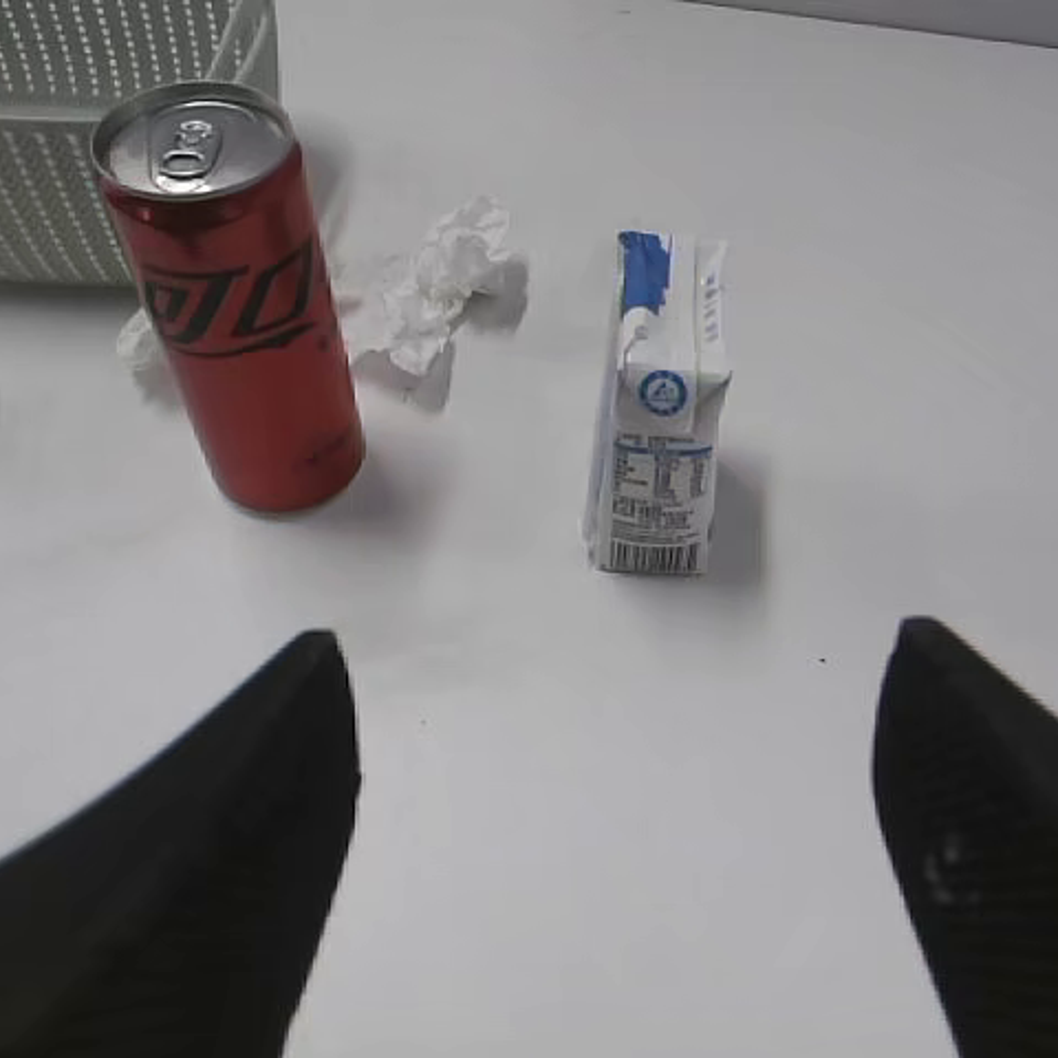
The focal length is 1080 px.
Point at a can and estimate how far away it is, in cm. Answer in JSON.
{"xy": [197, 159], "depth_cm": 29.6}
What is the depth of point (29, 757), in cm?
33.0
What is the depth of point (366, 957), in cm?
30.0
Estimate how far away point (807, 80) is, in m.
0.606
